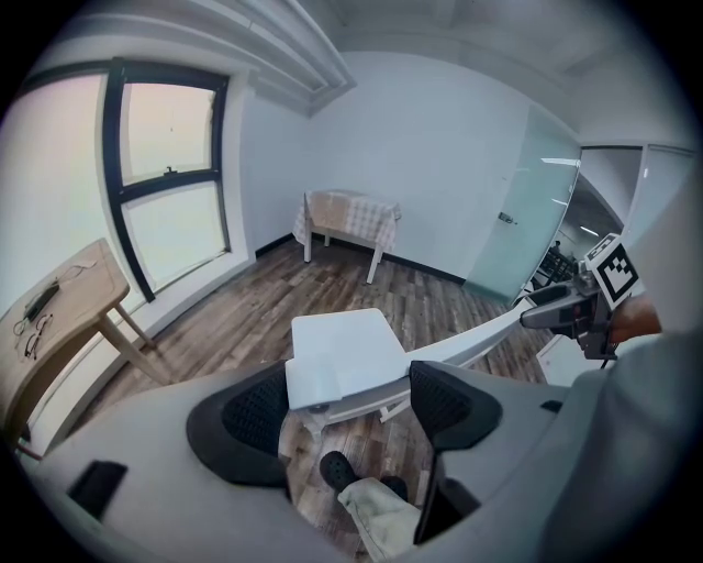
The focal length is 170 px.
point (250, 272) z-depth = 1.5 m
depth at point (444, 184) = 1.5 m
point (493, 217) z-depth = 1.5 m
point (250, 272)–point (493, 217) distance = 2.7 m
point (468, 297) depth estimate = 1.8 m
